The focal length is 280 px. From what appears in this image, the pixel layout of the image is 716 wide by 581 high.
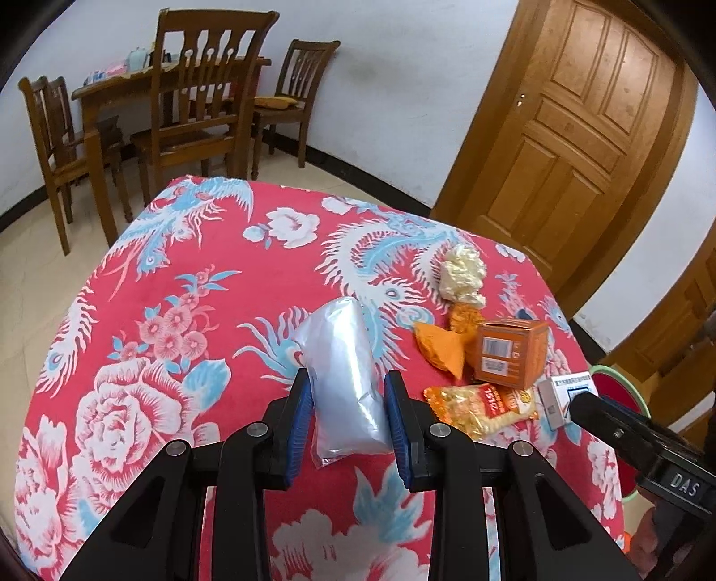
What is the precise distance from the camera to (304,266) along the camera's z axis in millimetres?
243

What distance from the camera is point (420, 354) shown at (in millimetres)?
211

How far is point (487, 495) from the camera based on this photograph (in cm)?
13.0

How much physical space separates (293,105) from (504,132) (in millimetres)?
1244

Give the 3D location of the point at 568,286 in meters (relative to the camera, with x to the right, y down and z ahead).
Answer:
(1.204, -0.108, 1.189)

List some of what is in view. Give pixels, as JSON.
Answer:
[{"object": "clear plastic bag", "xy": [343, 371]}]

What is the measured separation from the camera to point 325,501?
0.411 ft

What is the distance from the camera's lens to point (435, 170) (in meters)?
1.293

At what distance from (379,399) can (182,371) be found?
12.9 cm

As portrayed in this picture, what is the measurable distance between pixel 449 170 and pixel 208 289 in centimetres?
140.0

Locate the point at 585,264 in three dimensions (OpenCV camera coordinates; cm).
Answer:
(125.8, -22.3, 108.6)

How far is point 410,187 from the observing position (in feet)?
4.701

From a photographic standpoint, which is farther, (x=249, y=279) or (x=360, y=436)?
(x=249, y=279)

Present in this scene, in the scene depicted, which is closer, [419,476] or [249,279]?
[419,476]

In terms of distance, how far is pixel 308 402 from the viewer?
0.102 metres

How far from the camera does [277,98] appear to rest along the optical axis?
4.116 ft

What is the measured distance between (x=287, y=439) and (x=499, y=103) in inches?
57.97

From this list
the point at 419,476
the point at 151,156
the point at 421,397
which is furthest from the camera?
the point at 151,156
